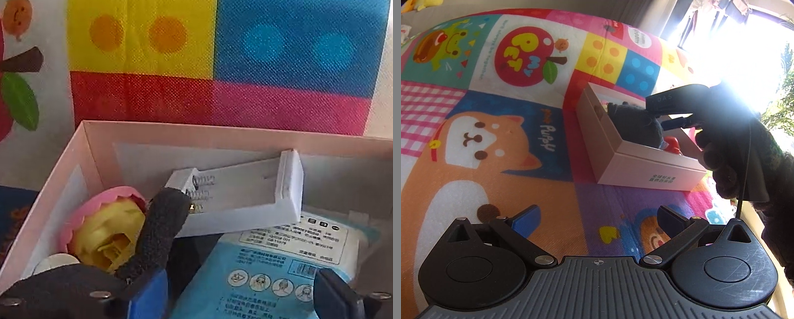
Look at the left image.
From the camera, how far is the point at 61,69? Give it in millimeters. 270 millimeters
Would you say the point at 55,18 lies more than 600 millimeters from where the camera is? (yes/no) no
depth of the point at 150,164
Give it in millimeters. 244 millimeters
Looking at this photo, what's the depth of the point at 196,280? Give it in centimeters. 18.4 centimeters
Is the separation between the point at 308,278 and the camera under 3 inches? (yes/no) no
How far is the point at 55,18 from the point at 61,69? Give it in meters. 0.036 meters
